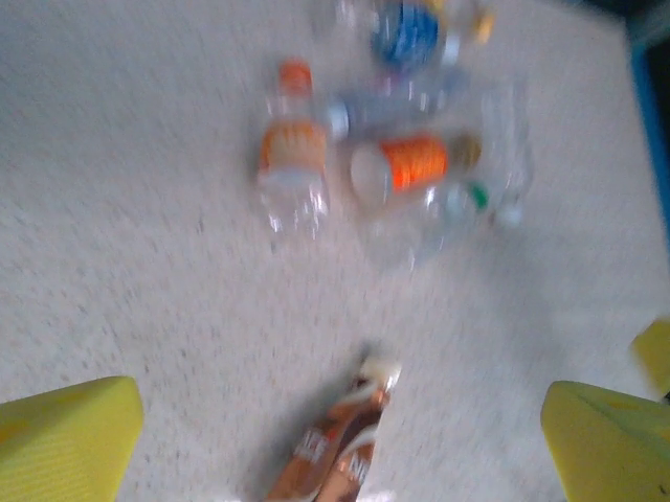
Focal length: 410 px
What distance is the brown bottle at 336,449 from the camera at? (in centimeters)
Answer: 30.0
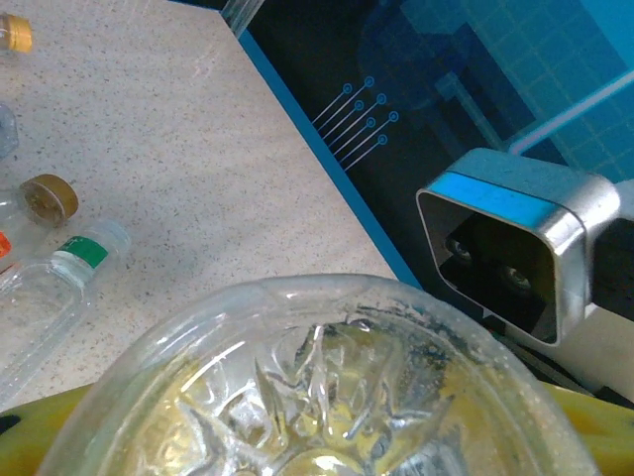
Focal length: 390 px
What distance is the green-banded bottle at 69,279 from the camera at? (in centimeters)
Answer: 30.6
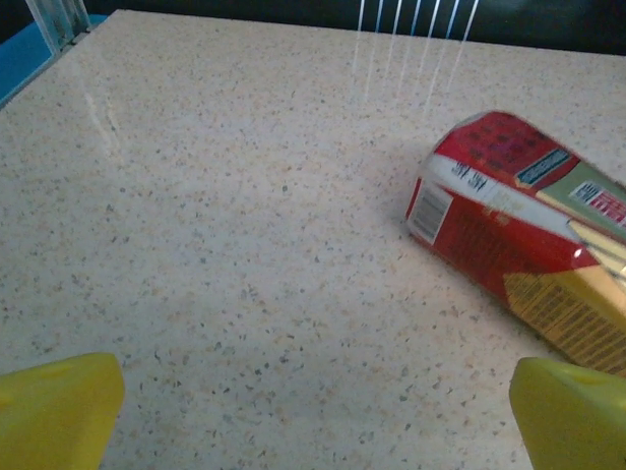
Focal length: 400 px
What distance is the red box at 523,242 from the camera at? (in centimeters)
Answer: 15.8
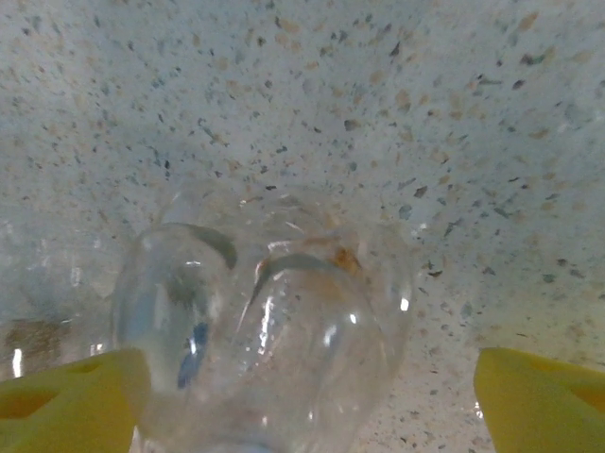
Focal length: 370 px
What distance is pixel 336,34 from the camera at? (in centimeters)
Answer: 8.8
